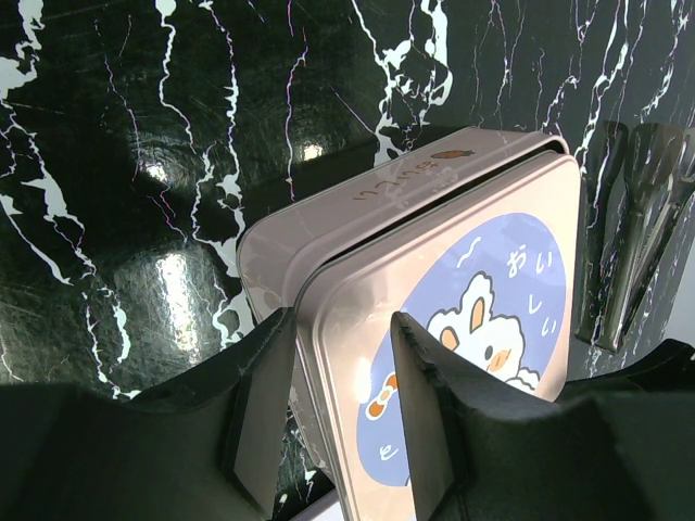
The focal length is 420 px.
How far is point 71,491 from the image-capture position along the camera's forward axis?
0.033 metres

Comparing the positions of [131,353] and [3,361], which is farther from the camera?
[131,353]

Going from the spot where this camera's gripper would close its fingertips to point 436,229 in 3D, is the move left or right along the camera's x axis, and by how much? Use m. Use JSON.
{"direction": "right", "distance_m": 0.037}

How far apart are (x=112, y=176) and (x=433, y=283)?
13.2 centimetres

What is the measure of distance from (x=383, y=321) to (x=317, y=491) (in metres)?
0.173

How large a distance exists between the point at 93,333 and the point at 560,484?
0.587 feet

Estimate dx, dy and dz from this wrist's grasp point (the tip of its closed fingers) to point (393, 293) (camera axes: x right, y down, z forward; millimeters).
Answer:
(19, -8, 18)

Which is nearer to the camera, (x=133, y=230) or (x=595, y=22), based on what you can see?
(x=133, y=230)

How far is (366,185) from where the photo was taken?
0.206 metres

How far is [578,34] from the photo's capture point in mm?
300

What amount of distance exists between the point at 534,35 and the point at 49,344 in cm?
31.7

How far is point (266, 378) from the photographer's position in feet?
0.304

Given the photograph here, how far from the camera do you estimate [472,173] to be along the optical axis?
0.634 feet

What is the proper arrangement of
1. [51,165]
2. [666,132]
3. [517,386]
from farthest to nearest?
1. [666,132]
2. [517,386]
3. [51,165]

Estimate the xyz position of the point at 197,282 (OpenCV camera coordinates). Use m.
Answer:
(-0.068, 0.008, 0.189)

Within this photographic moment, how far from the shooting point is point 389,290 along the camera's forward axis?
0.540 feet

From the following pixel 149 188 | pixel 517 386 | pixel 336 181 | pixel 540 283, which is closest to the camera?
pixel 149 188

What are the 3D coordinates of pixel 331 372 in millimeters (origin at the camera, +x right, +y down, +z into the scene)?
(-7, 42, 163)

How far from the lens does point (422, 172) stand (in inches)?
8.12

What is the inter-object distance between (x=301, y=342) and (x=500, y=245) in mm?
106

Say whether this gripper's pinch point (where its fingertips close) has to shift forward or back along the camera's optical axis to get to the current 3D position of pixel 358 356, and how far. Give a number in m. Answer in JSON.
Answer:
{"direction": "forward", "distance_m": 0.020}

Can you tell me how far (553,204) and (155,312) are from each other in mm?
199

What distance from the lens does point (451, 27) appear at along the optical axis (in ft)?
0.754

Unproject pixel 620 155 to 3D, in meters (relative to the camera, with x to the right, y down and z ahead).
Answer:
(0.259, -0.104, 0.400)

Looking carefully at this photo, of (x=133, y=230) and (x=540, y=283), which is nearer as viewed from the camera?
(x=133, y=230)

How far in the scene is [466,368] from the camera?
9.1 centimetres

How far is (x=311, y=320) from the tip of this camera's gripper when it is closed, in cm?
1.2
